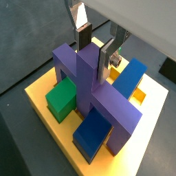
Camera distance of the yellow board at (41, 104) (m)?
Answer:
The camera is 0.209 meters from the yellow board at (41, 104).
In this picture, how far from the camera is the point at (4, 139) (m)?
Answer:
Estimated at 0.196 meters.
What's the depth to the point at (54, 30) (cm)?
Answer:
34.8 centimeters from the camera.
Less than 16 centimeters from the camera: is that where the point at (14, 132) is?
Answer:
no
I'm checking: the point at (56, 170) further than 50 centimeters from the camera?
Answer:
no
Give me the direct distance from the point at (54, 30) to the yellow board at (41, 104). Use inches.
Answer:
Best guess: 8.5 inches.
